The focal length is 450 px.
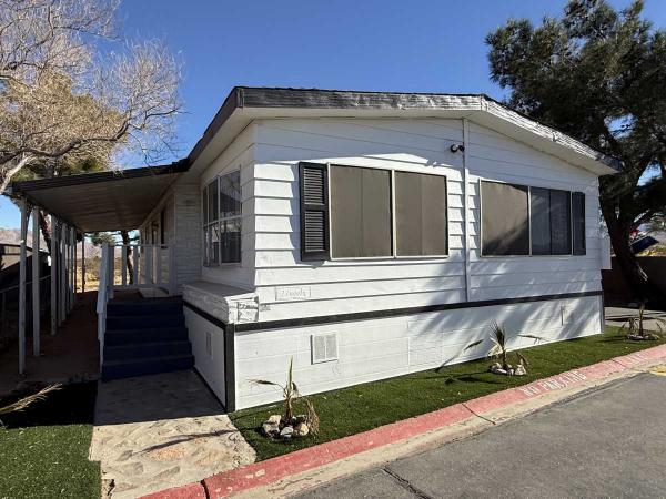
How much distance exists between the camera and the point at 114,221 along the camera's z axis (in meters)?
15.2

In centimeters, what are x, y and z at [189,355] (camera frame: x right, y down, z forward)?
(-209, 154, 649)

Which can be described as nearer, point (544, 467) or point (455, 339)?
point (544, 467)

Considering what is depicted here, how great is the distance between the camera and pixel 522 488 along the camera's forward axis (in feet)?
10.6

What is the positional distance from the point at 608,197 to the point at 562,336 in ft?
24.8

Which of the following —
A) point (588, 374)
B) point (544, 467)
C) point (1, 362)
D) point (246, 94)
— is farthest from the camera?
point (1, 362)

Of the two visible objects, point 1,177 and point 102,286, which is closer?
point 102,286

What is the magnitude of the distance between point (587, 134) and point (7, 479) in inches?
609

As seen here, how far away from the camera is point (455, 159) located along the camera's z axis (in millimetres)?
6566

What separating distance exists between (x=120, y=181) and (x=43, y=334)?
448 cm

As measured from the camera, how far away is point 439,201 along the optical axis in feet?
20.7

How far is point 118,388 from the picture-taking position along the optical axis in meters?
5.63

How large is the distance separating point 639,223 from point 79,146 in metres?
17.5

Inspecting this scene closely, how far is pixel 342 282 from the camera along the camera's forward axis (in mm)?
5465

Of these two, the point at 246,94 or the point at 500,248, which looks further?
the point at 500,248

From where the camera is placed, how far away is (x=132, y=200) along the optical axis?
10.2 m

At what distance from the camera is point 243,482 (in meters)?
3.38

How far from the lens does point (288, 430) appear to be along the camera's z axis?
13.3ft

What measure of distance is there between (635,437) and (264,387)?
361 centimetres

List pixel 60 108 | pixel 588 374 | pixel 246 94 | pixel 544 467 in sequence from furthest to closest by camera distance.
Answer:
pixel 60 108 > pixel 588 374 > pixel 246 94 > pixel 544 467

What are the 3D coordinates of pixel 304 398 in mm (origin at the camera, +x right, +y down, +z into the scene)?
(-312, 1647, 4934)

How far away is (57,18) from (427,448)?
9.35 metres

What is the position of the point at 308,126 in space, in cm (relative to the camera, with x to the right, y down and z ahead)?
(-30, -147, 537)
